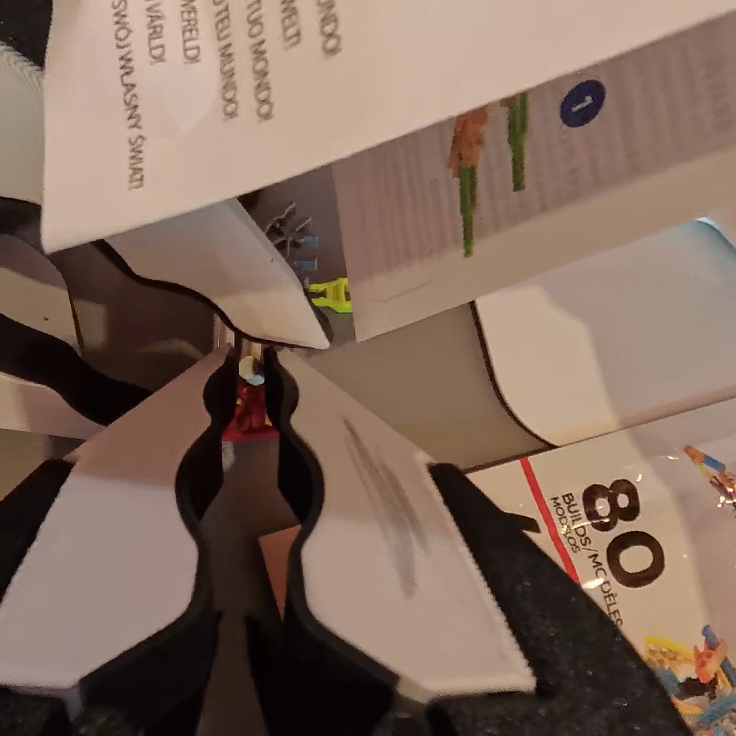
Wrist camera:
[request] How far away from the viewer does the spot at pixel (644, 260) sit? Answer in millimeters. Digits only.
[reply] 221
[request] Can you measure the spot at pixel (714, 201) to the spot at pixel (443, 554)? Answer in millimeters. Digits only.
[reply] 60
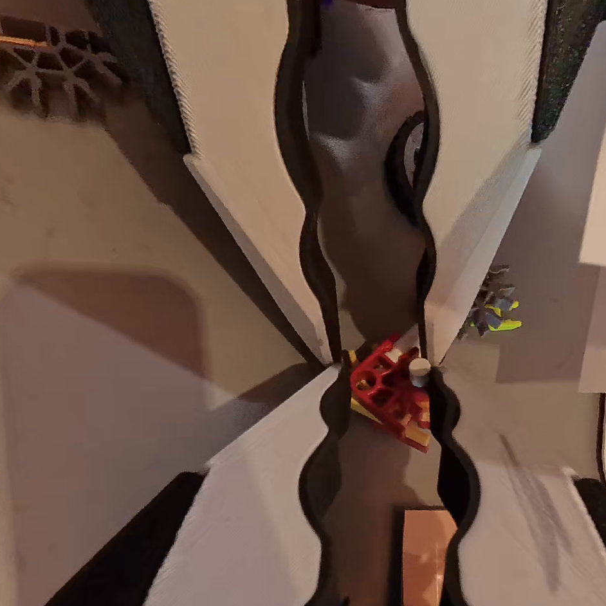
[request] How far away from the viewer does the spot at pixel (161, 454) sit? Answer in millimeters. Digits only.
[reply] 144
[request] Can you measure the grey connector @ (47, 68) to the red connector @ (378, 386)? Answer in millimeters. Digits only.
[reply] 122
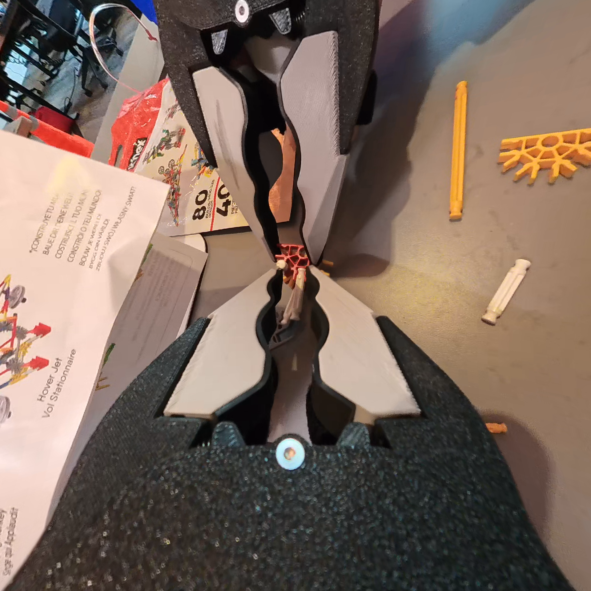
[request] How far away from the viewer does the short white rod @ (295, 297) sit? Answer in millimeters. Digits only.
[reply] 155
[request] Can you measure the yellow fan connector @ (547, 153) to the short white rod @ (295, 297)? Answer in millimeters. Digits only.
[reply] 146
